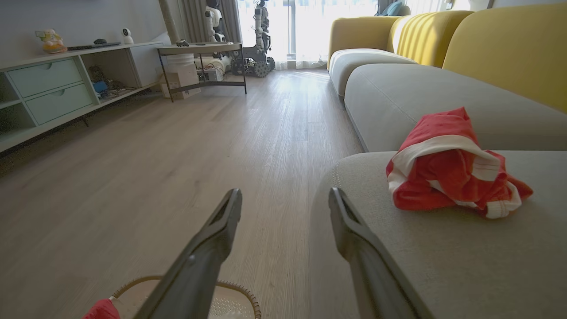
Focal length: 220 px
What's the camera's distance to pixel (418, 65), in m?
approx. 1.291 m
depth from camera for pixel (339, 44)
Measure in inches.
approx. 105.7 in
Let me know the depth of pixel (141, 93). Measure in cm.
approx. 254.5 cm
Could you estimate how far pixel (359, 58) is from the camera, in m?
approx. 1.665 m
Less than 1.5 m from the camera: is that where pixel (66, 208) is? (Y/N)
Y
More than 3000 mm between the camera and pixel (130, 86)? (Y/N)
N
